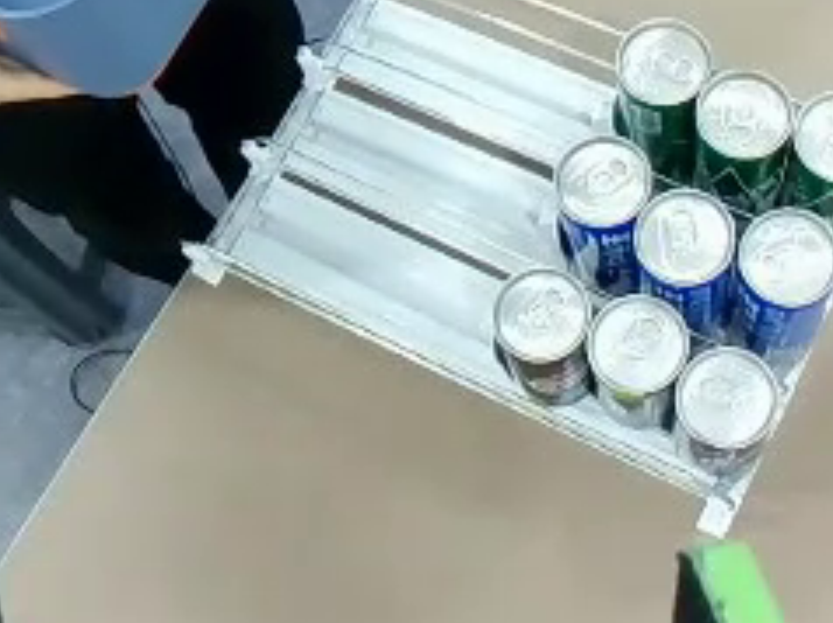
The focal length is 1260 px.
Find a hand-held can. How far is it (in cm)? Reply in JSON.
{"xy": [540, 313], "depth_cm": 64.3}
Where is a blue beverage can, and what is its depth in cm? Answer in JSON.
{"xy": [792, 253], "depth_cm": 60.1}
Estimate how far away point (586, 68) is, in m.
0.82
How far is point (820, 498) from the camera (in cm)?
68.6
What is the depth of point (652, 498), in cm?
71.1
